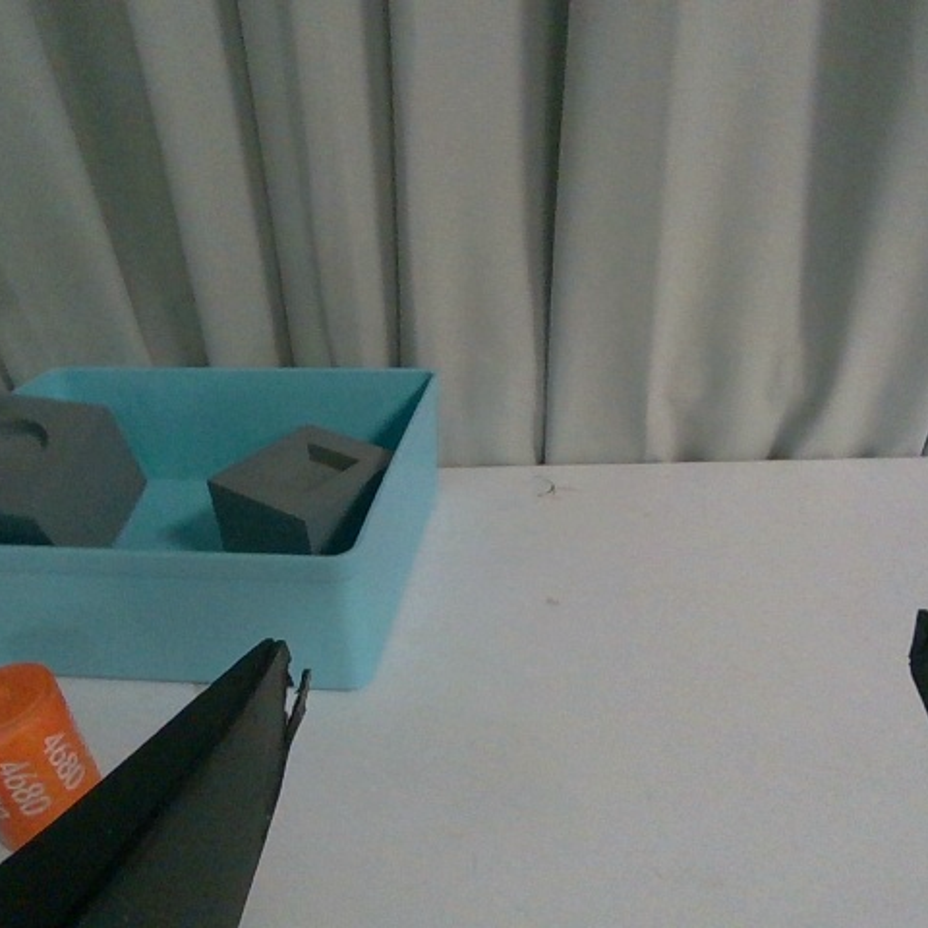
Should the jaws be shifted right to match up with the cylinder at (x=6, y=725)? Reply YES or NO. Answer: NO
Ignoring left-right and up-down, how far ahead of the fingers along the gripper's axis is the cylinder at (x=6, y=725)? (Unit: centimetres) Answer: Around 14.8cm forward.
